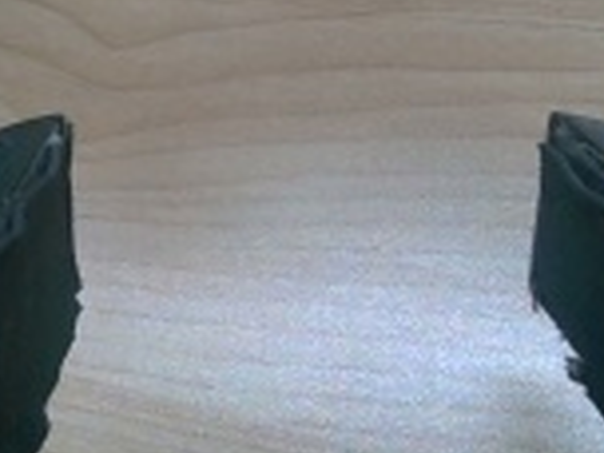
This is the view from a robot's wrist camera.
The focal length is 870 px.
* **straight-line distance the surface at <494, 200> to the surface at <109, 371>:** 0.080m
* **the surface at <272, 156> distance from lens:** 0.178m
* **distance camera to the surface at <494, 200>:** 0.167m
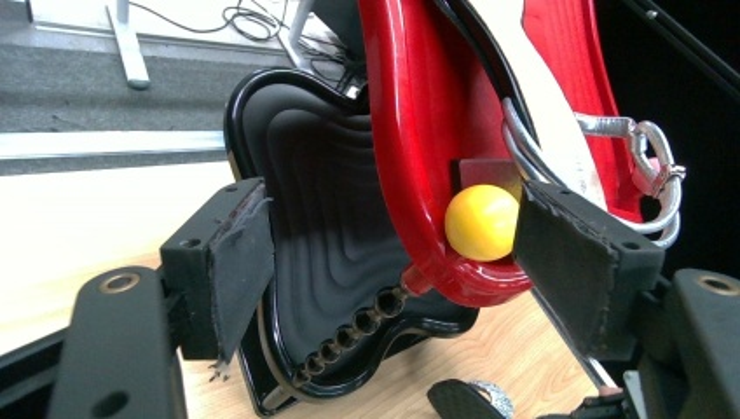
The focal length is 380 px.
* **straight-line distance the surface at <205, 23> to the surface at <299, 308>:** 1.840m
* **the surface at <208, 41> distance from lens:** 1.685m
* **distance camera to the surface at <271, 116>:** 0.345m
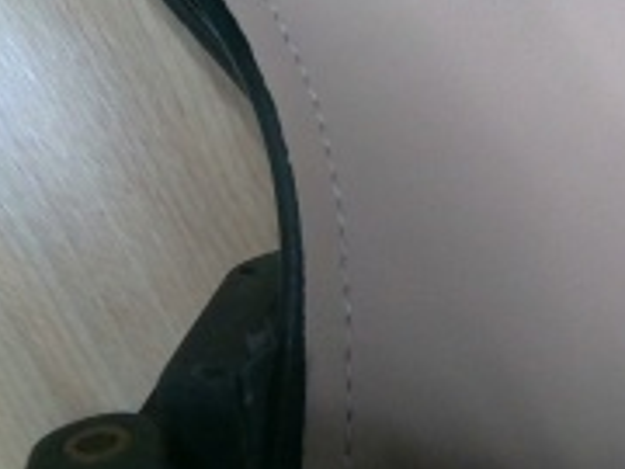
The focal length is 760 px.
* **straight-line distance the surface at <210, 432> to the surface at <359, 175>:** 0.030m
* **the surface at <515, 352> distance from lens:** 0.072m
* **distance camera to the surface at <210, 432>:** 0.070m
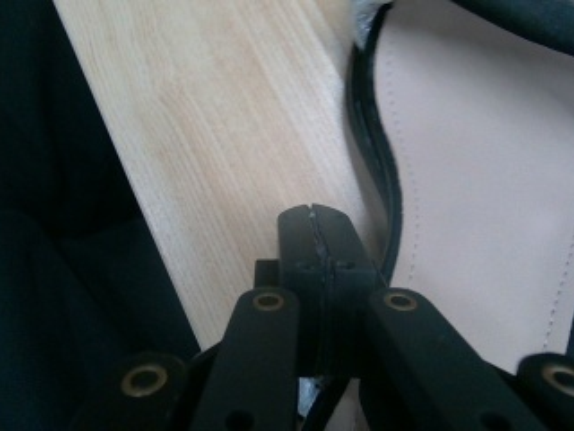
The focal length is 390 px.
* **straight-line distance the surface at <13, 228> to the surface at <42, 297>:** 0.033m
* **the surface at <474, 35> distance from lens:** 0.140m
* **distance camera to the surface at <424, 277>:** 0.129m
